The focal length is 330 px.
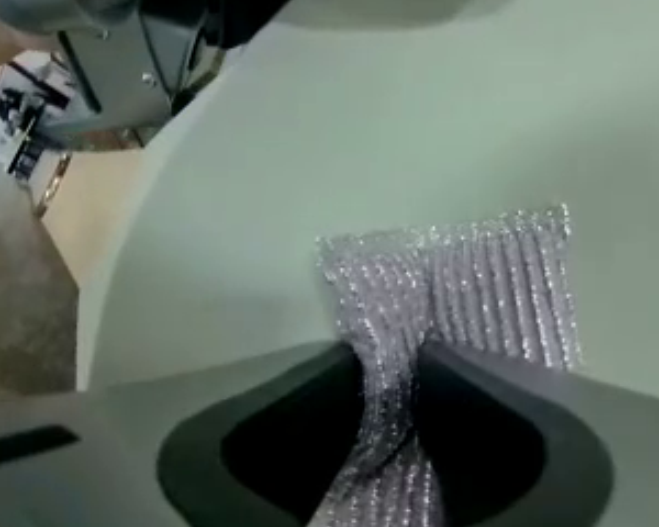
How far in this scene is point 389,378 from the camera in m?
0.111

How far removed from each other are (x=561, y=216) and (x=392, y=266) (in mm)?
62

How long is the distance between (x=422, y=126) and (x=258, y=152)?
0.168 ft

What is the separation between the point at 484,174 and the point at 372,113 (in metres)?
0.038

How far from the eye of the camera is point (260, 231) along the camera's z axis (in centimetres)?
10.2

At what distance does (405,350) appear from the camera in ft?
0.361

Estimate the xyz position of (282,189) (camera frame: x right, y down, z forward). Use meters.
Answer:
(-0.015, -0.022, 0.099)

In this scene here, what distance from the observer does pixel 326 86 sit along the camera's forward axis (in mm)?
90

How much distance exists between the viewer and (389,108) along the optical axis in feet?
0.288

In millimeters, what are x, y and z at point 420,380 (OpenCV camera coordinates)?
(28, 39, 106)

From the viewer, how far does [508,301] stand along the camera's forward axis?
105 mm

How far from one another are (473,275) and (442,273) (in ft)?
0.035

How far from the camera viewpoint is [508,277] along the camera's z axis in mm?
104

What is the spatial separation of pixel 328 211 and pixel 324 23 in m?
0.059

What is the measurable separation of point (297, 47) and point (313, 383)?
0.326ft

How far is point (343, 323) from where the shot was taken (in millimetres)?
113

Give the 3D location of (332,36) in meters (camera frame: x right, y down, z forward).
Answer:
(-0.001, -0.068, 0.086)

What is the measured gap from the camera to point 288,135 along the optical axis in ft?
0.315
